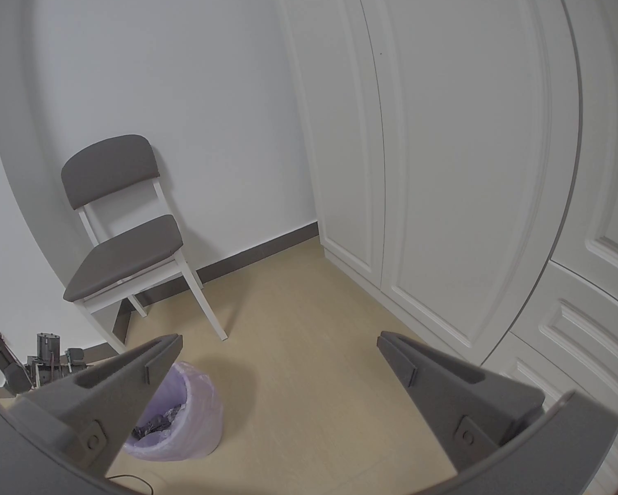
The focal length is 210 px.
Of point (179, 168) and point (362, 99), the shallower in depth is point (362, 99).
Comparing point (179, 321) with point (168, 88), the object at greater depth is point (179, 321).
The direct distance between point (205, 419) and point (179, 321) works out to 0.589 metres.
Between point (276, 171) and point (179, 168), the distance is 0.451 metres.
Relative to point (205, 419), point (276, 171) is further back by 0.636 metres.
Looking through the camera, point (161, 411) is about 0.381 metres away.
